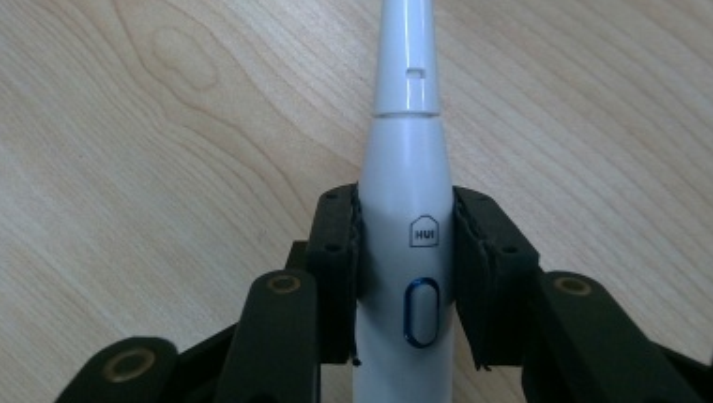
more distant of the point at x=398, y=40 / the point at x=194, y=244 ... the point at x=194, y=244
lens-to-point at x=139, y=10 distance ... 12.6 centimetres
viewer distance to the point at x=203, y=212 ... 12.7 centimetres
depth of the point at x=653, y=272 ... 12.0 centimetres
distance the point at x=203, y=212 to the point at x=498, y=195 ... 9.0 centimetres
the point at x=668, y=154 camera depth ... 11.9 centimetres
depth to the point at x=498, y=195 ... 12.2 centimetres
